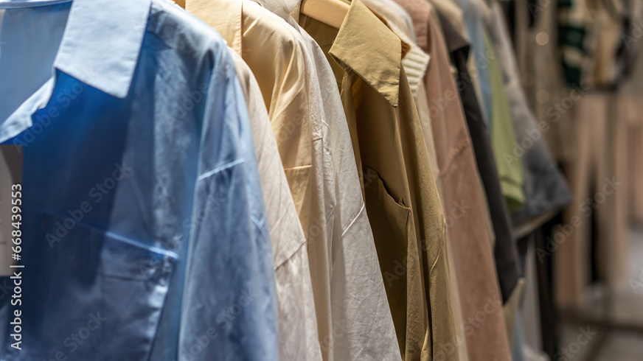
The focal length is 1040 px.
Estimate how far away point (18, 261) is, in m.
1.10
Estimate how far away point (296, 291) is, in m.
1.09
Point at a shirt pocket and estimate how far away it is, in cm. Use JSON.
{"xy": [390, 243], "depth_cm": 131.7}
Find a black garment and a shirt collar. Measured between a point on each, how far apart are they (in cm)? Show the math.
Black garment: pixel (484, 164), depth ≈ 157.5 cm
Shirt collar: pixel (359, 42), depth ≈ 123.2 cm
Offset in the image plane ≈ 24.6 cm
Depth offset = 157.5 - 123.2 = 34.3 cm
Distance = sqrt(offset in the image plane^2 + depth offset^2) = sqrt(24.6^2 + 34.3^2) = 42.2 cm
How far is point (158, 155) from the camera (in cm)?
107.6
